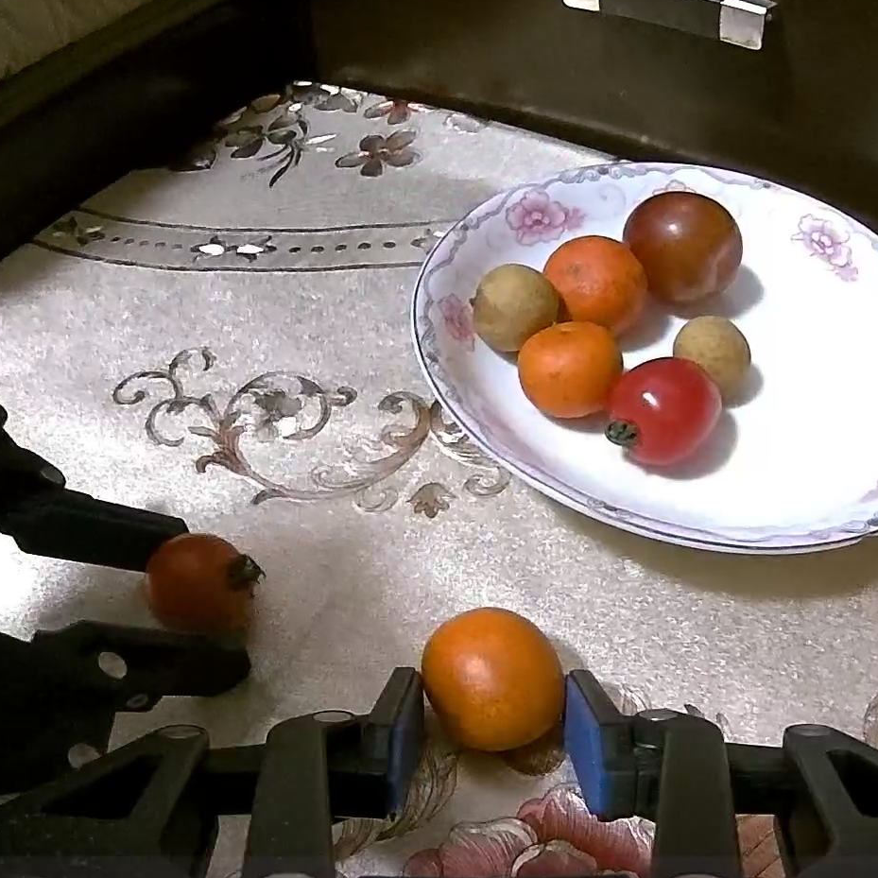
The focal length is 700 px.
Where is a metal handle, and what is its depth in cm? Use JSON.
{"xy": [664, 5], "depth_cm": 21.9}
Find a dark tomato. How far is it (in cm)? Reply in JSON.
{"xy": [683, 249], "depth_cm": 21.3}
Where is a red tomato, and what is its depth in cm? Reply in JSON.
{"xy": [664, 411], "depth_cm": 18.2}
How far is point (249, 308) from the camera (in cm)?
25.4
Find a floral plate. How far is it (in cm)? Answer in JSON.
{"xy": [853, 456], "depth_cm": 19.3}
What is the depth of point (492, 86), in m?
0.312
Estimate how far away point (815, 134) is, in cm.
24.1
